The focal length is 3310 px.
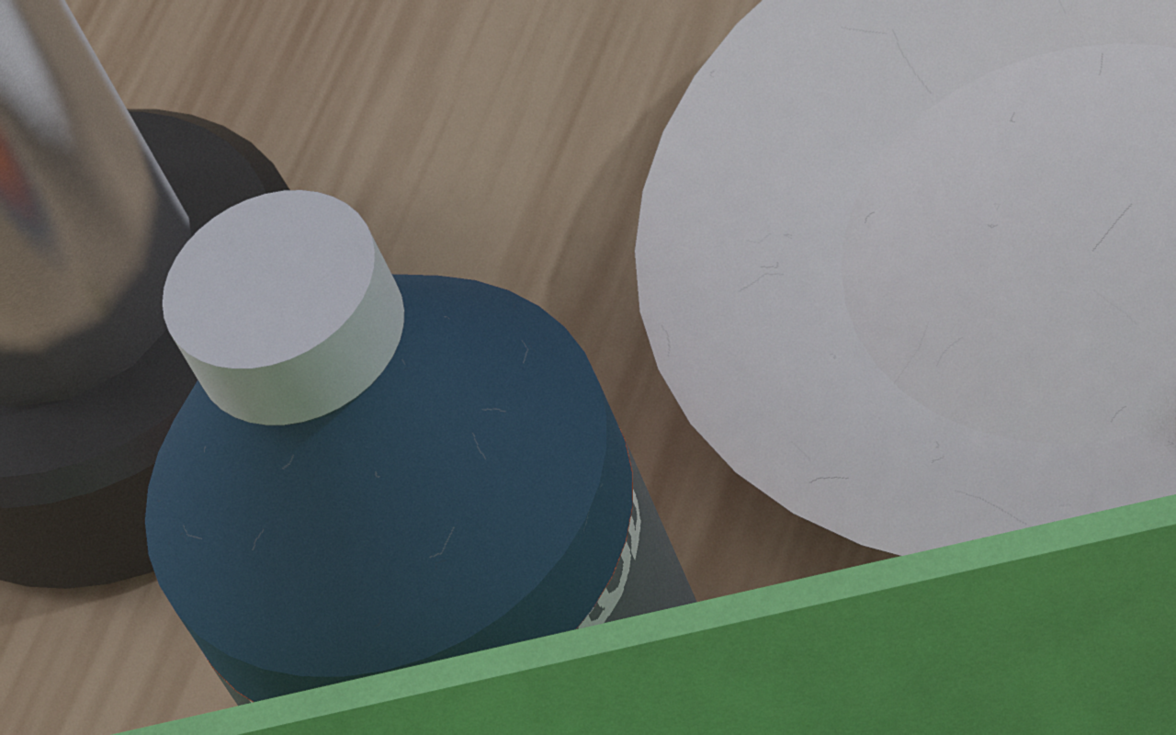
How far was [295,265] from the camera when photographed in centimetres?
44.4

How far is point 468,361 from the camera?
460 millimetres

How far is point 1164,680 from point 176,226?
227 mm

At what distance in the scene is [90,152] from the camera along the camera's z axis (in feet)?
1.864

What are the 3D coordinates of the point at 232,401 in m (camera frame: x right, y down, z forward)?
(-0.048, 0.004, 0.444)

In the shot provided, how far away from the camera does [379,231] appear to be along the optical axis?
0.648 metres

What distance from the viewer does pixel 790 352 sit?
1.938ft

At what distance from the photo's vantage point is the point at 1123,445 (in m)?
0.567

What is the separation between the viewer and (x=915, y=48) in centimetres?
62.7

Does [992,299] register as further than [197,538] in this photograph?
Yes

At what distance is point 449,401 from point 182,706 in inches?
6.23

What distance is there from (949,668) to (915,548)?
0.110 m

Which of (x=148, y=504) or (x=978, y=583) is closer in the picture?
(x=978, y=583)

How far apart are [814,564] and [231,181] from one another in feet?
0.437

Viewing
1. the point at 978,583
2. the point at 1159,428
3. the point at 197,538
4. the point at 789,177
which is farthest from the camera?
the point at 789,177

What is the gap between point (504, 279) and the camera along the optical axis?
0.632 m

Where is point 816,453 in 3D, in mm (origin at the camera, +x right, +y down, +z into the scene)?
(39, 15, 571)
